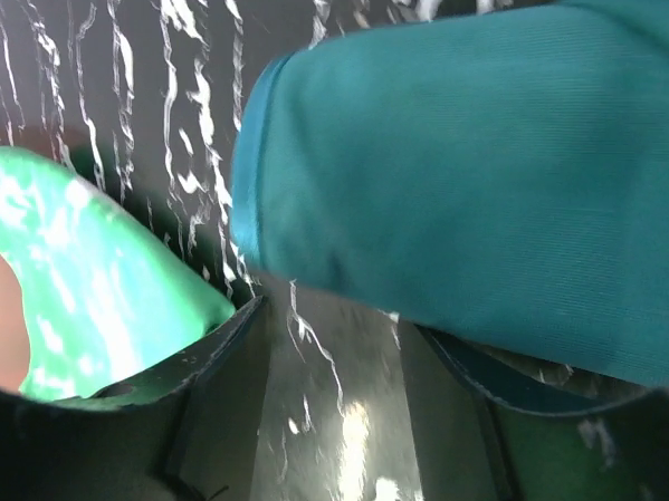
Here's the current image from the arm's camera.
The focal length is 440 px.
Query: How far back from the lens is point x=9, y=190, in inches? Leave out the unit.
Result: 11.6
Query: How far back from the lens is the napkin at x=476, y=174, in inches? Leave out the unit.
Result: 4.0
Query: How far back from the lens is point x=294, y=239, in inches? Leave out the unit.
Result: 4.9
Query: How far back from the lens is point x=41, y=135, in inches? Leave out the unit.
Result: 13.5
Query: How far back from the lens is point x=214, y=414, in inches? Leave out the unit.
Result: 3.6
Query: How far back from the lens is point x=466, y=343, in inches? Leave out the unit.
Result: 4.2
